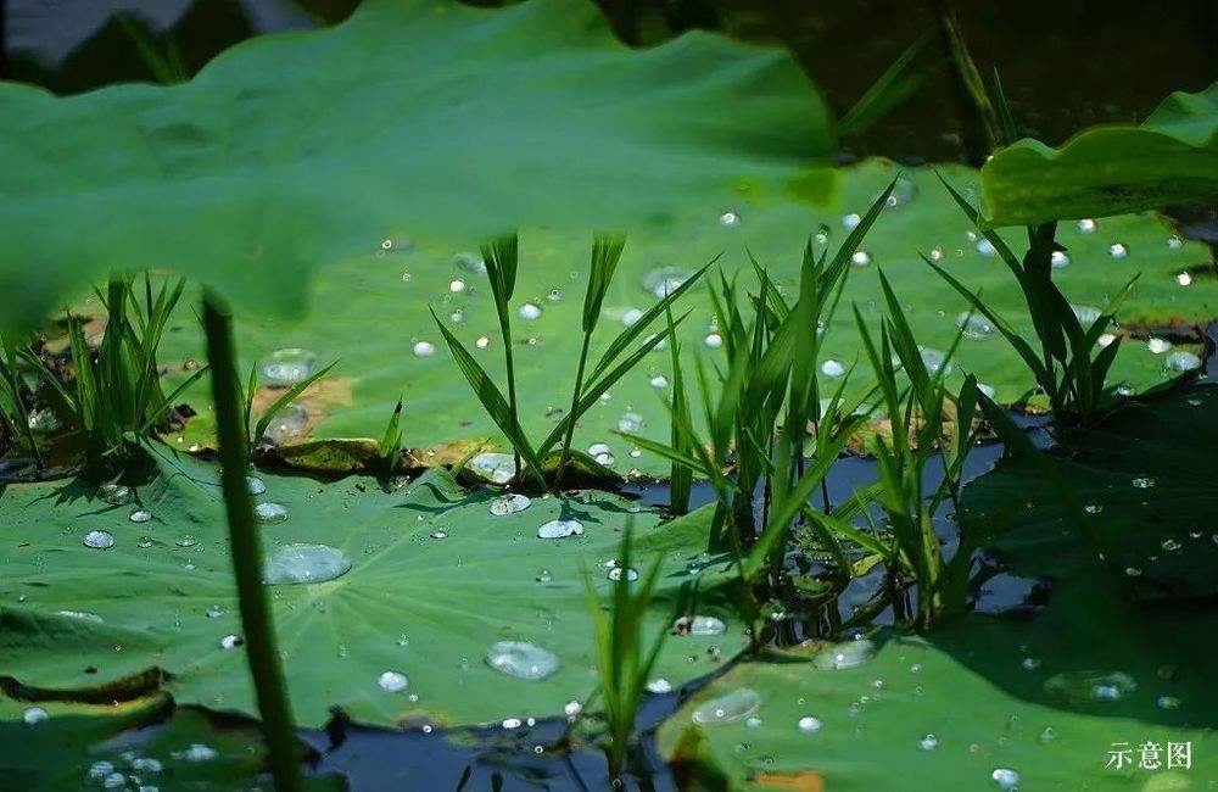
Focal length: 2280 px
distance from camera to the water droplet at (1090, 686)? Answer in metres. 1.325 m
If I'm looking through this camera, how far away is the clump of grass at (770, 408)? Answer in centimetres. 152.6 cm
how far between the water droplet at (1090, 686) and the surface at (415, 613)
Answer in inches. 16.1 in
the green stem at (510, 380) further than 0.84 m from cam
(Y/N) Y
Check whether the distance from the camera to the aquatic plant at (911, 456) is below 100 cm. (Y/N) N
